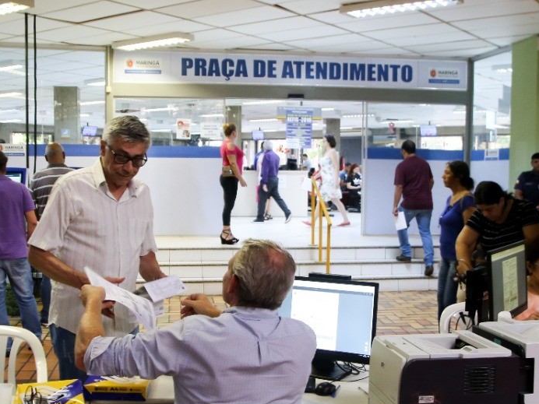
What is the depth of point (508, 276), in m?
2.572
